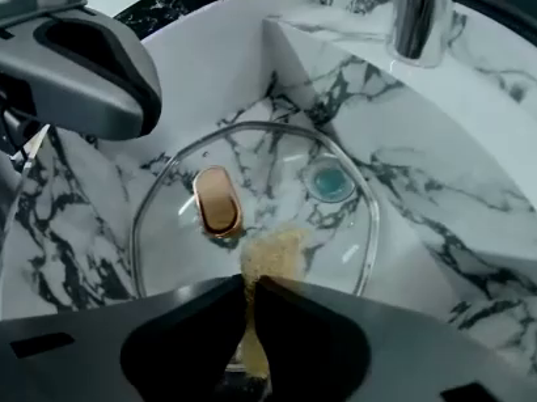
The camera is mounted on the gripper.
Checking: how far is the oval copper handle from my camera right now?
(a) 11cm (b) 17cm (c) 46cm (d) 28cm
b
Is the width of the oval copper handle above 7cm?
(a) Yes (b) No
b
